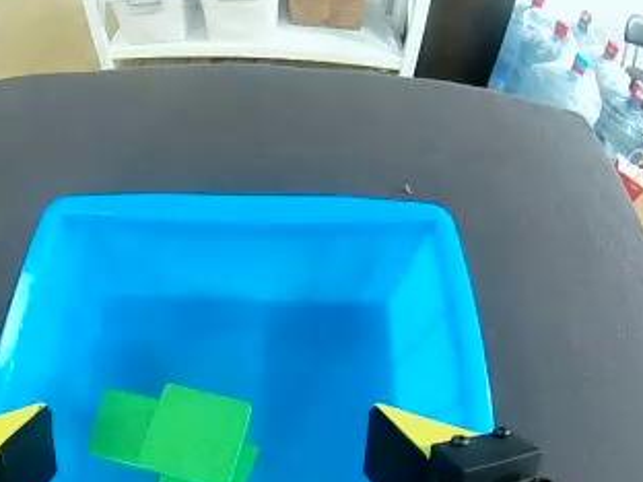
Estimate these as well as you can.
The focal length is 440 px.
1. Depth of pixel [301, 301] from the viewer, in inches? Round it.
8 inches, roughly.
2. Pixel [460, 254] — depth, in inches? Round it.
Somewhere near 6 inches.
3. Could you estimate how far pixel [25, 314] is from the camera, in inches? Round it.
Pixel [25, 314] sits about 5 inches away.
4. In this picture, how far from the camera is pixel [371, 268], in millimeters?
Roughly 196 millimeters.
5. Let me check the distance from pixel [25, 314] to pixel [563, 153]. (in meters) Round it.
Roughly 0.39 meters.
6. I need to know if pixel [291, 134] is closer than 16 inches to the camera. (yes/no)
yes
